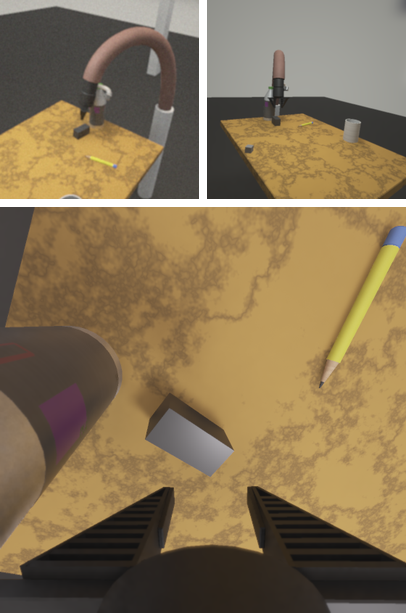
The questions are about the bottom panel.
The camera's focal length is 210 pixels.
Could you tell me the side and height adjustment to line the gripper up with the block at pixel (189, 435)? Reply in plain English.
The offset is 0.6 in left and 0.6 in up.
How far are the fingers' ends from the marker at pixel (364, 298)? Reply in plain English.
Estimated at 7.7 in.
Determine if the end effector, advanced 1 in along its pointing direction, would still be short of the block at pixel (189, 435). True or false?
true
